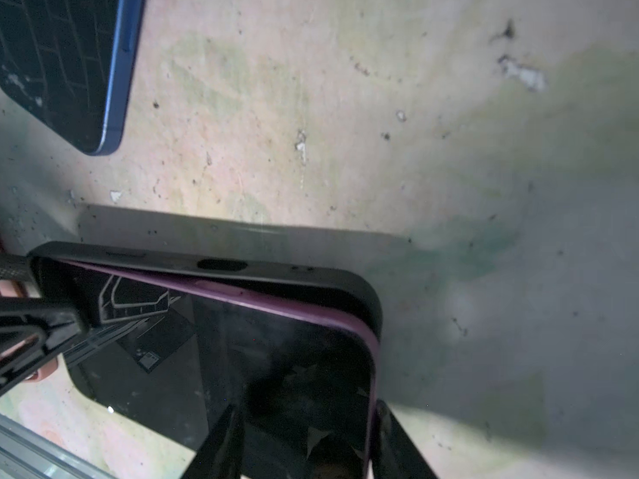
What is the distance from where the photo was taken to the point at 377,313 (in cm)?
9.7

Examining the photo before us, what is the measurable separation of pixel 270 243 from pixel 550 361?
9.2 centimetres

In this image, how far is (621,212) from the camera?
76 millimetres

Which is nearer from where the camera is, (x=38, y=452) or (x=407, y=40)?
(x=407, y=40)

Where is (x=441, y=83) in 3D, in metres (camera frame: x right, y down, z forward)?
(0.032, -0.038, 0.081)

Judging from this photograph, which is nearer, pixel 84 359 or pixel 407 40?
pixel 407 40

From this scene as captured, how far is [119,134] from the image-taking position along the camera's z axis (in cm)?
11.5

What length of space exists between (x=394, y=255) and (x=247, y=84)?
0.071 metres

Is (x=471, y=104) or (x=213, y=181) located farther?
(x=213, y=181)

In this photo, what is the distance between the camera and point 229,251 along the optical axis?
11.4 cm

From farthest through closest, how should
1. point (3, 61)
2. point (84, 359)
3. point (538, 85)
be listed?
1. point (84, 359)
2. point (3, 61)
3. point (538, 85)

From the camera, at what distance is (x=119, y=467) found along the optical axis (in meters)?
0.181

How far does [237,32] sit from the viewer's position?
93mm

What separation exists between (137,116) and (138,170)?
20mm

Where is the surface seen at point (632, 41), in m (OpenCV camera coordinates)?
(0.067, -0.040, 0.069)

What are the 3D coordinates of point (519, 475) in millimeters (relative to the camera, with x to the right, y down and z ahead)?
(66, 74, 99)

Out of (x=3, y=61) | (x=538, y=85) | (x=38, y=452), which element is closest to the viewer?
(x=538, y=85)

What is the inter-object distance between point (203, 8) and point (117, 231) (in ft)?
0.313

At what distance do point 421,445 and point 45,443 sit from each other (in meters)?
0.281

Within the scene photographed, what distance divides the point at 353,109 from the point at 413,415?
10.0cm

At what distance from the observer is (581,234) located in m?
0.079

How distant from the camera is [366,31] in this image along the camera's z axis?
0.083 metres

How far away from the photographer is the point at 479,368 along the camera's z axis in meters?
0.095
